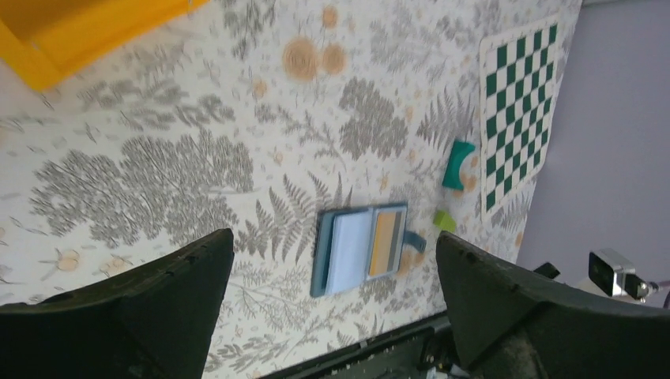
Question: Left or right: where is the holder located at (359,249) relative to the jaws?
Answer: Right.

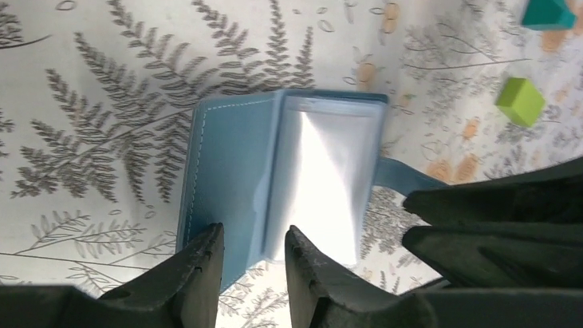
Question: Left or right: where is the lime-green cube located at (520,100) relative to the jaws?
Answer: Right.

